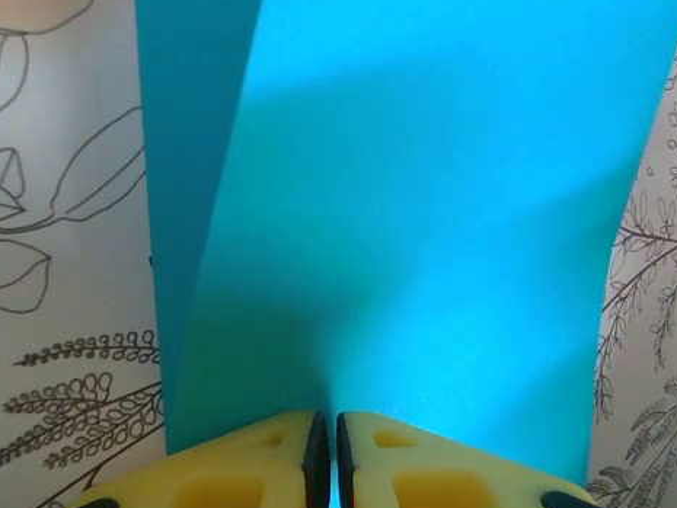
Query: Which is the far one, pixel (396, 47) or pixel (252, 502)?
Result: pixel (396, 47)
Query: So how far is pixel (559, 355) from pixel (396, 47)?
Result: 3.1 in
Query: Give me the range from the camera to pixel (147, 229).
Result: 3.0 in
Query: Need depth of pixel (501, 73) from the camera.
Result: 4.3 in
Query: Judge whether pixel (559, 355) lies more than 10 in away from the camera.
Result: no
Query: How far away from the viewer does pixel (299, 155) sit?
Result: 3.4 in
